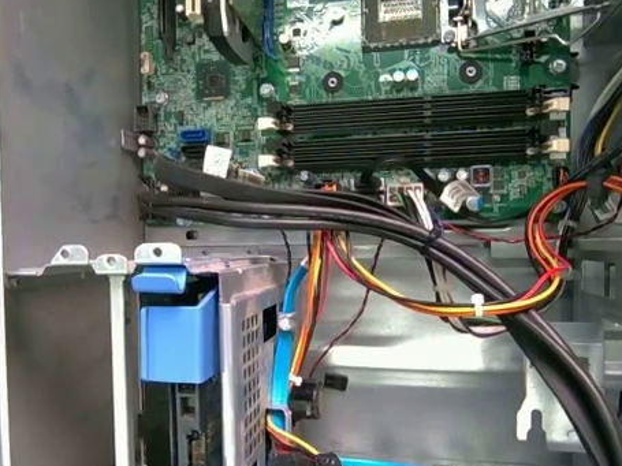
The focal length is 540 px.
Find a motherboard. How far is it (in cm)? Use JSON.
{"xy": [353, 59], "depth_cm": 30.5}
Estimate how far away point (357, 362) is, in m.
0.328
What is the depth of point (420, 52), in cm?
29.6
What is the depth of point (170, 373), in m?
0.185
